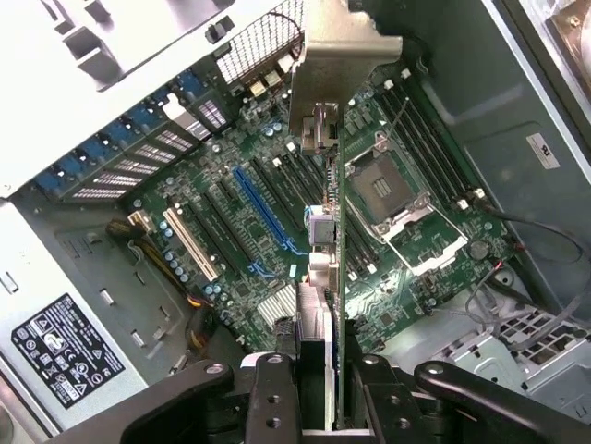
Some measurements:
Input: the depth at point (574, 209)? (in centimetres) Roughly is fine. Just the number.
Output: 28
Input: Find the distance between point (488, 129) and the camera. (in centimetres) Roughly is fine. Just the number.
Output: 32
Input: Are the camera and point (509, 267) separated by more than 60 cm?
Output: nope
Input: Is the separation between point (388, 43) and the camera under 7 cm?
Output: nope
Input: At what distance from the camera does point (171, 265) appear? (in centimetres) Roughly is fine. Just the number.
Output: 38
